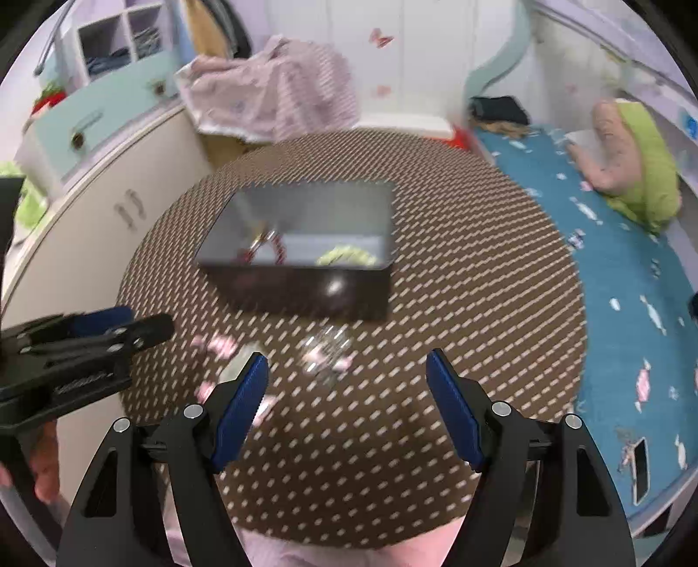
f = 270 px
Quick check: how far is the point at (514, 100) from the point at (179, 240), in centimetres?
My estimate is 163.8 cm.
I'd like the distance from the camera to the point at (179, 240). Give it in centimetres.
30.2 cm.
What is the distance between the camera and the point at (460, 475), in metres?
It's roughly 0.136 m from the lens.
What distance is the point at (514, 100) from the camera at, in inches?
Roughly 38.3 in.
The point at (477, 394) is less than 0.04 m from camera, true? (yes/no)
no
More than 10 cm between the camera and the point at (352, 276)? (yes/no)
yes
